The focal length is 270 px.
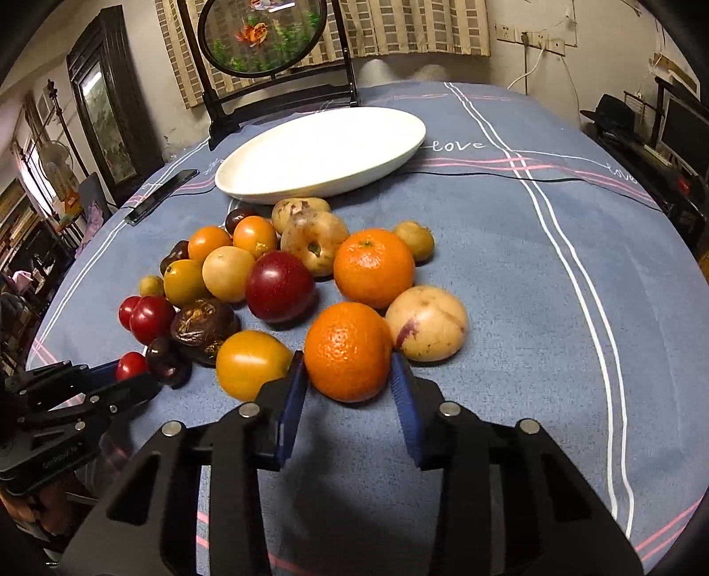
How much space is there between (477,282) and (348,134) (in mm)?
295

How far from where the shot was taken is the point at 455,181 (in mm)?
227

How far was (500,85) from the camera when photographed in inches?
30.92

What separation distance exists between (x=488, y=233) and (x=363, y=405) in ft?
0.486

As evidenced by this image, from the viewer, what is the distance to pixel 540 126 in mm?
297

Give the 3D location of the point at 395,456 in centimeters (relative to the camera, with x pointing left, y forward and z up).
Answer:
(-1.9, 10.2, -7.3)

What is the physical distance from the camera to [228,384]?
11.2 centimetres

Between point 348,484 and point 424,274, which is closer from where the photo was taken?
point 348,484

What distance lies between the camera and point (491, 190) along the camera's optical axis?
0.690 feet

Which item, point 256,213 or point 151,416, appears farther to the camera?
point 256,213

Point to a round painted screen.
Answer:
[262, 33]

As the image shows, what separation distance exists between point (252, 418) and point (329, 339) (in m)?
0.045

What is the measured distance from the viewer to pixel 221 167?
29.4cm

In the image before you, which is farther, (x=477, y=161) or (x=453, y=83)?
(x=453, y=83)

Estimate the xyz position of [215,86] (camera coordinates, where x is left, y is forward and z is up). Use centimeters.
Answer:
(64.0, 89.9, 95.6)

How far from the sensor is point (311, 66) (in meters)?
0.812

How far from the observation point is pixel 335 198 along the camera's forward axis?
0.240 m

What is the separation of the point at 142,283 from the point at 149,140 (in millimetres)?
1607
